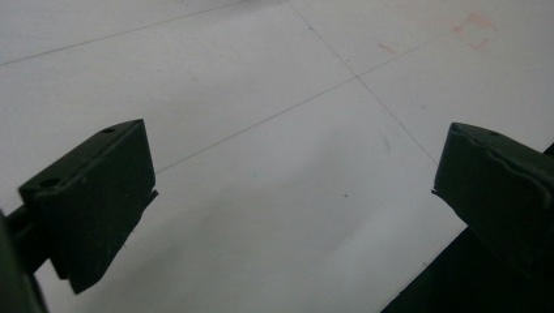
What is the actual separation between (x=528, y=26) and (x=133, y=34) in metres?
0.33

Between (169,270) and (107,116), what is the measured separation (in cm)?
8.1

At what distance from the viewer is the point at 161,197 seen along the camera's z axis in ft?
0.42

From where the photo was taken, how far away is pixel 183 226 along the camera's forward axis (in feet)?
0.40

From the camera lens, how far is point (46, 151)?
0.13m

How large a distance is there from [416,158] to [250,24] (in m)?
0.14

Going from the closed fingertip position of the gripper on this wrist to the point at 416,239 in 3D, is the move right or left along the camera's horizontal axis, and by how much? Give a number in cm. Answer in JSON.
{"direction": "right", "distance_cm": 6.4}

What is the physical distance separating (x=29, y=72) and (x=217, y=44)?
0.322 ft

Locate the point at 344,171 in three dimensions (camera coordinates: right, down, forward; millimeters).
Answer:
(36, 8, 151)

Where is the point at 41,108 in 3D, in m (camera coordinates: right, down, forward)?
(-0.114, -0.023, 0.136)

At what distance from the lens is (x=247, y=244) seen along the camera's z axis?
12.4 centimetres

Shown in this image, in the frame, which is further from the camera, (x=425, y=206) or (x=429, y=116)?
(x=429, y=116)

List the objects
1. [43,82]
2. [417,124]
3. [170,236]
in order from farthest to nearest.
[417,124] → [43,82] → [170,236]

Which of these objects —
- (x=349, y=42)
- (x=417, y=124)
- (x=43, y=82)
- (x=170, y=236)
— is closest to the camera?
(x=170, y=236)

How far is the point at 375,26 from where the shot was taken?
21.2 cm

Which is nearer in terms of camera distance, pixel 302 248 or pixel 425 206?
pixel 302 248

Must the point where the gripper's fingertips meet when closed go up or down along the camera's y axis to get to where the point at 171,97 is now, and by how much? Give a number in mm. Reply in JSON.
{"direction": "up", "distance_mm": 27}

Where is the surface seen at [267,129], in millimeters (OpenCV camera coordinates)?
(-5, -15, 154)

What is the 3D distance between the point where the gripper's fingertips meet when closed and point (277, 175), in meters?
0.04

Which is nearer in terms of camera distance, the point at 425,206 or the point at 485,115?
the point at 425,206

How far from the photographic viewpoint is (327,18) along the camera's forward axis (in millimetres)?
206

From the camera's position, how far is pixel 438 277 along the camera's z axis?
134 millimetres

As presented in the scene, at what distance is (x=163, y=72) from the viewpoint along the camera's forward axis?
158mm

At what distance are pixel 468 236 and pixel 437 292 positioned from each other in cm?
3.7

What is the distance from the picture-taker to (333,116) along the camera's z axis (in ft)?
0.55

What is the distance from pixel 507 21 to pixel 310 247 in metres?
0.28

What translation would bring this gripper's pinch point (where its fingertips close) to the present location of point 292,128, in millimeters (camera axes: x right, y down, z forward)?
(3, -11, 49)
